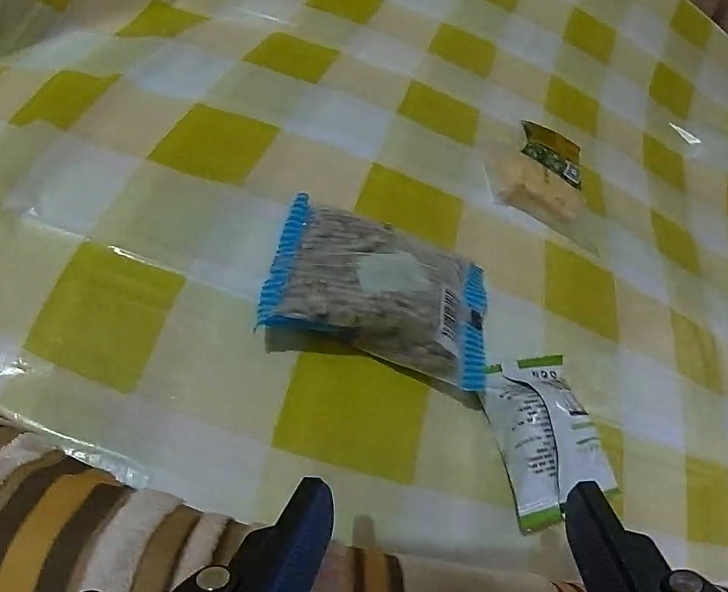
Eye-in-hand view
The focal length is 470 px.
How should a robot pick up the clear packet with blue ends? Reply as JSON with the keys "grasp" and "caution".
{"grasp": "close the fingers gently across the narrower side of the packet, near its middle", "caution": "avoid squeezing hard or pulling on the sealed ends, as the wrapper could tear"}

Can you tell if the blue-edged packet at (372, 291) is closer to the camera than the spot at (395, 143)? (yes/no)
Yes.

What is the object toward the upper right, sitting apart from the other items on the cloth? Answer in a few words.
A clear packet with pale orange contents

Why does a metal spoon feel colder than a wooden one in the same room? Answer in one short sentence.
Metal conducts heat away from your hand faster than wood does.

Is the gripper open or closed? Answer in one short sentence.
The gripper is open, with a wide gap between its two fingers.

